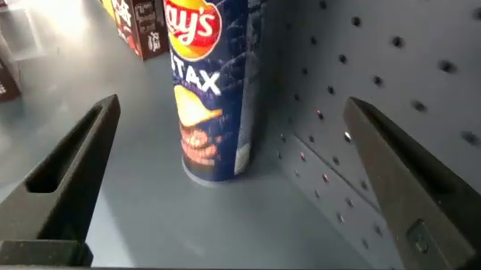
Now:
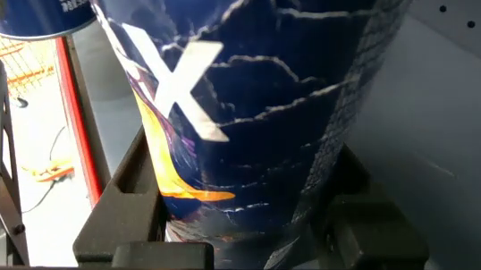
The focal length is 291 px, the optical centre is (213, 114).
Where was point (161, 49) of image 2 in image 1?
moved
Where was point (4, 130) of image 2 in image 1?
out of view
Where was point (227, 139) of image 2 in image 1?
moved
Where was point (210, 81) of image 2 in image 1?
moved
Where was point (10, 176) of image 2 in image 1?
out of view
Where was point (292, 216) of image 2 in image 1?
on the gripper
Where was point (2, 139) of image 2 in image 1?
out of view
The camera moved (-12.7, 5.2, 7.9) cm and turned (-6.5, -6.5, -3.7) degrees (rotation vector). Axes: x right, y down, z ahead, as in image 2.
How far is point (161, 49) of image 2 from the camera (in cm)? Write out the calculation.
In image 1: it moved, so can't triangulate
Depth by eye ≈ 4.5 cm
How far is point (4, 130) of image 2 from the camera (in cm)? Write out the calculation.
In image 1: out of view, so can't triangulate
Depth by eye ≈ 41.4 cm
